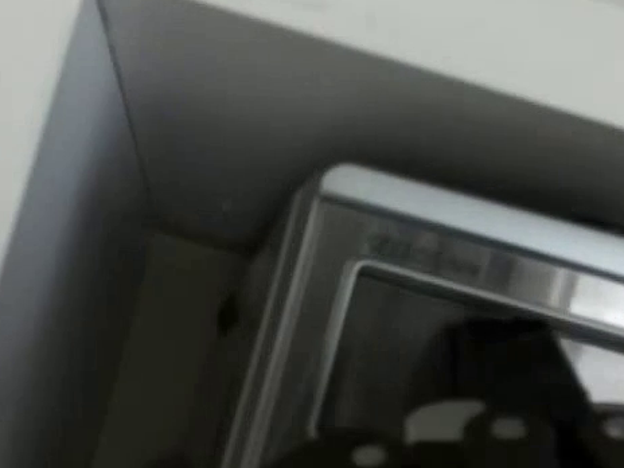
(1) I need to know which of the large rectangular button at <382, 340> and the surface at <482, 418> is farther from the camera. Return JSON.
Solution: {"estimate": "large rectangular button at <382, 340>"}
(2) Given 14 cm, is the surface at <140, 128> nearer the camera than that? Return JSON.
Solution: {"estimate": false}
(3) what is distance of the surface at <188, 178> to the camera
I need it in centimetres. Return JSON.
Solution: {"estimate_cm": 30.3}
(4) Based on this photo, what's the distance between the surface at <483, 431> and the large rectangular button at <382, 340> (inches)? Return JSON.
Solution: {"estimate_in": 1.5}
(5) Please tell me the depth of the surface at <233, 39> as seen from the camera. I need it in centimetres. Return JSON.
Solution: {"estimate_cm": 16.1}
